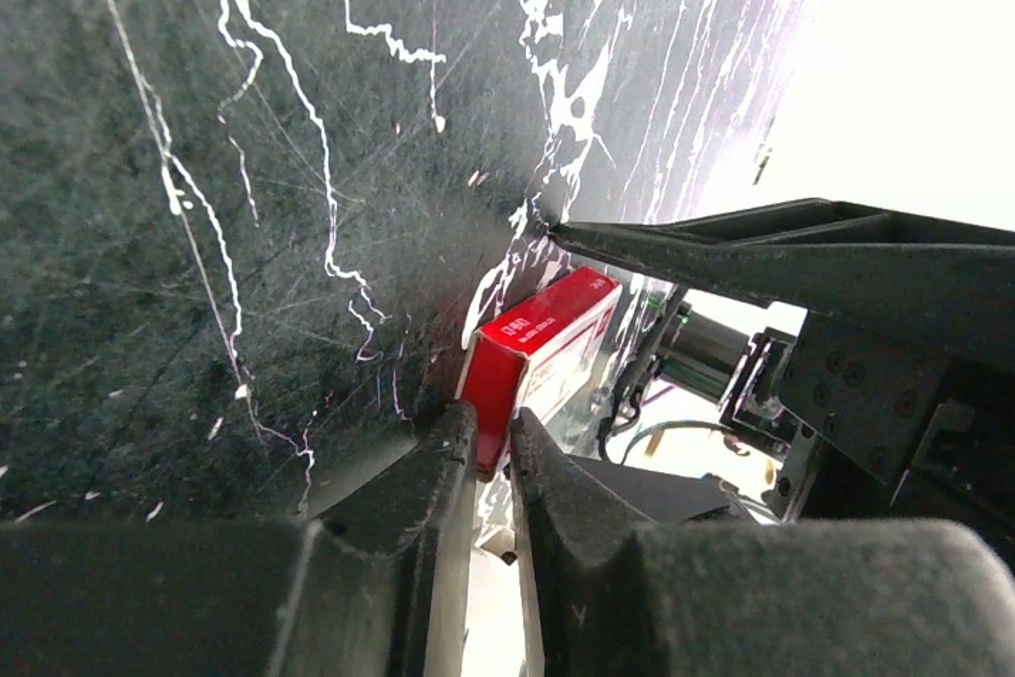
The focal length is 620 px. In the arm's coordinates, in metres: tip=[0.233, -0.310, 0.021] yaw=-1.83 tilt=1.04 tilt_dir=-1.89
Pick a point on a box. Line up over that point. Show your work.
Box: at (530, 356)
Going straight down, the gripper lands at: (490, 414)
Offset right in the image: about 0.010 m
Offset up in the image: about 0.016 m
Image right, in the arm's axes = (cos(yaw), sin(yaw)) = (cos(-1.83), sin(-1.83)) = (-0.256, -0.967)
Image up, in the arm's axes = (-sin(yaw), cos(yaw)) = (0.967, -0.256)
Move = offset right * image right + offset up * image up = 0.010 * (-0.256, -0.967) + 0.016 * (0.967, -0.256) = (0.013, -0.014) m
New position = tip + move = (0.233, -0.310) + (0.013, -0.014) = (0.246, -0.324) m
Distance to move = sqrt(0.013^2 + (-0.014)^2) = 0.019 m
Lined up before moving (within 0.02 m)? 0.019 < 0.02, so yes
